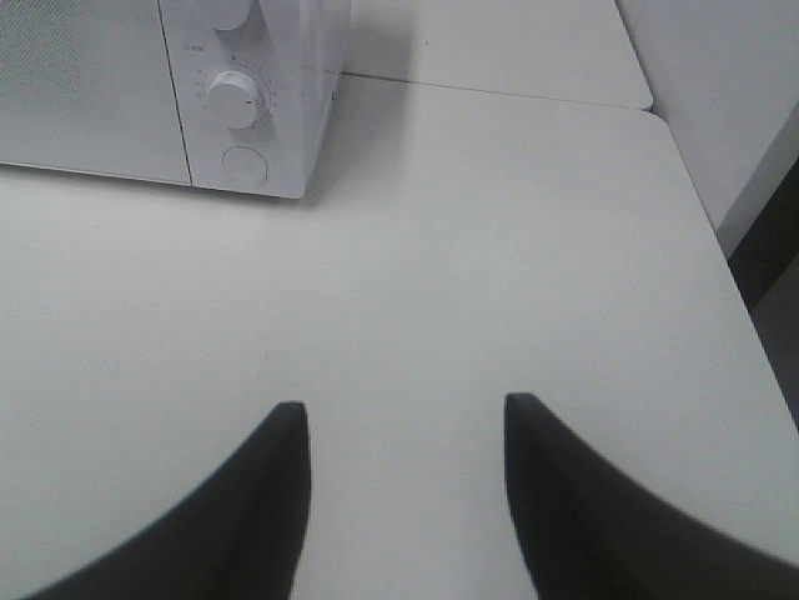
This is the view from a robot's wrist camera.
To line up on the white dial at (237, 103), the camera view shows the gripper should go up.
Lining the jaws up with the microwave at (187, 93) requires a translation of 14.3 centimetres to the left and 3.5 centimetres up.
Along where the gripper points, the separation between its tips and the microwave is 36.7 centimetres.
